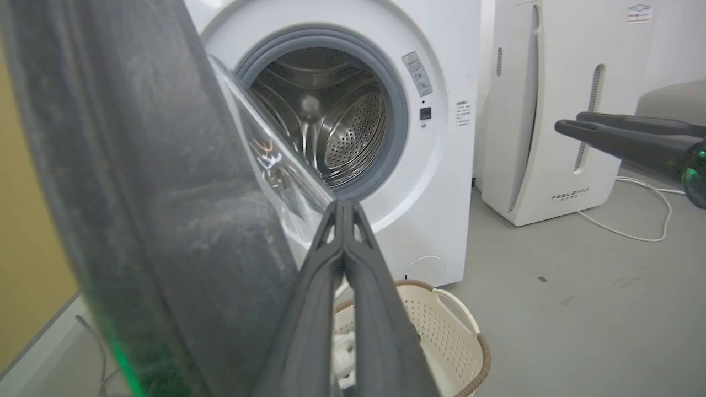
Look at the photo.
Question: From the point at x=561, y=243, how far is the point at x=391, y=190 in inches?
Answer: 25.1

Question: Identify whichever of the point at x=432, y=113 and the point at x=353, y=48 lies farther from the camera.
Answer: point at x=432, y=113

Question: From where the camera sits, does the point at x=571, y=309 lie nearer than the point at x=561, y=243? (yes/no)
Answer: yes

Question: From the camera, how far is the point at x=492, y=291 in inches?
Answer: 27.8

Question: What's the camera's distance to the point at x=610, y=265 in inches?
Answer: 27.8

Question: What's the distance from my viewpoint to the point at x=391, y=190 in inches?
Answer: 22.8

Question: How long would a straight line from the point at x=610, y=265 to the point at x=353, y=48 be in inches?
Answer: 34.7

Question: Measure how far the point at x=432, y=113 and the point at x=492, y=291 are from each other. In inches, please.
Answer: 19.9

